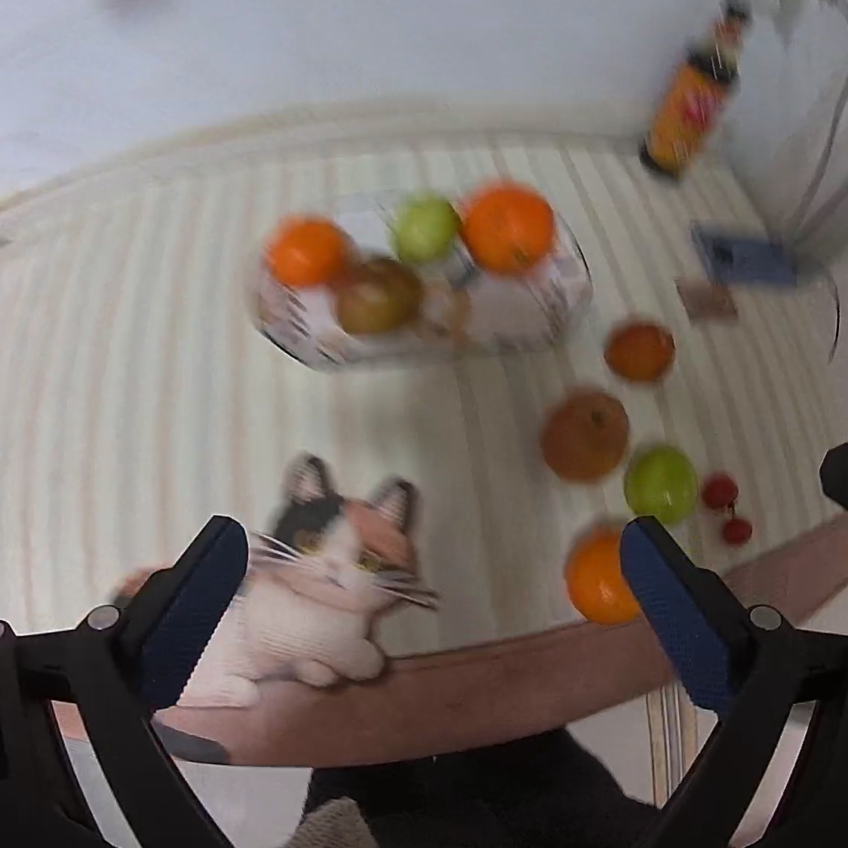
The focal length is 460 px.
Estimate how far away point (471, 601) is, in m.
0.294
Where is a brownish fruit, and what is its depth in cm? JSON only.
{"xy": [379, 295], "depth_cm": 30.6}
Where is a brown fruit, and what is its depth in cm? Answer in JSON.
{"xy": [585, 435], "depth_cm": 28.4}
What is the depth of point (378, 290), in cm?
30.6
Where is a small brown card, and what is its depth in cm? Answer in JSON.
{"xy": [706, 302], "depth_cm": 40.3}
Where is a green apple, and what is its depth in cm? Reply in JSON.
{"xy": [425, 224], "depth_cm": 33.7}
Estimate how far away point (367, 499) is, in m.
0.316
